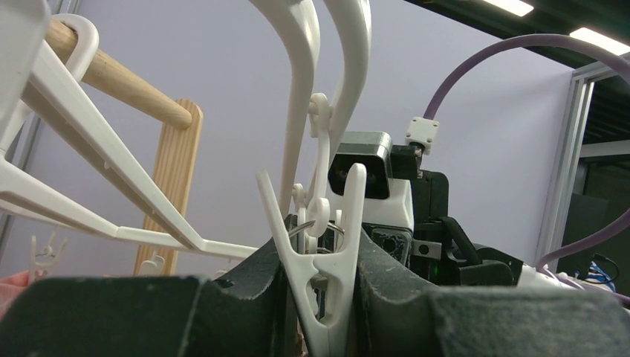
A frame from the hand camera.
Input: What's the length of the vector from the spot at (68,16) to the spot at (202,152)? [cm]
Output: ~37.7 cm
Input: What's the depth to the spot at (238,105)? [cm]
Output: ~60.3 cm
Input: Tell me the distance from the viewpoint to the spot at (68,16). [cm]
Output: ~22.1 cm
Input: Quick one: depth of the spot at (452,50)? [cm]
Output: ~67.9 cm
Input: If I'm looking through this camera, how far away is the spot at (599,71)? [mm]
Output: ~688 mm
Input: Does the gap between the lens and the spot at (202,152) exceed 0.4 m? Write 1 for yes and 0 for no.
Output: 1
